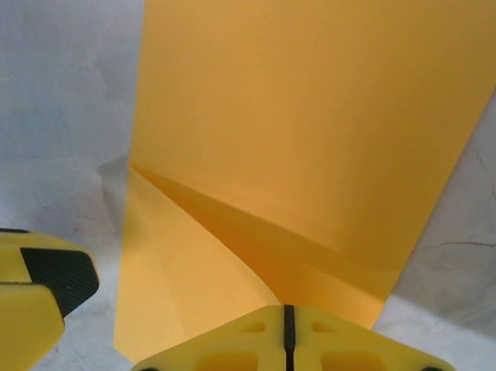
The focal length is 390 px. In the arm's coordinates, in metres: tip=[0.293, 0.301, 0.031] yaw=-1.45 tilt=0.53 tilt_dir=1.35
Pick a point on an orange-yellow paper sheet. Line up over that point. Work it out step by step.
Orange-yellow paper sheet: at (320, 73)
Where the gripper would land: (325, 284)
Gap right in the picture ~ -0.002 m
Gap up in the picture ~ 0.057 m
Picture right, in the arm's axes = (cos(yaw), sin(yaw)) = (cos(-1.45), sin(-1.45)) = (0.121, -0.993)
Picture up, in the arm's axes = (-sin(yaw), cos(yaw)) = (0.993, 0.121)
Move = gap right * picture right + gap up * picture up = -0.002 * (0.121, -0.993) + 0.057 * (0.993, 0.121) = (0.056, 0.009) m
Goal = tip + move = (0.293, 0.301) + (0.056, 0.009) = (0.349, 0.310) m
Distance to move = sqrt(0.056**2 + 0.009**2) = 0.057 m
Already lined up (within 0.02 m)? 0.057 >= 0.02, so no
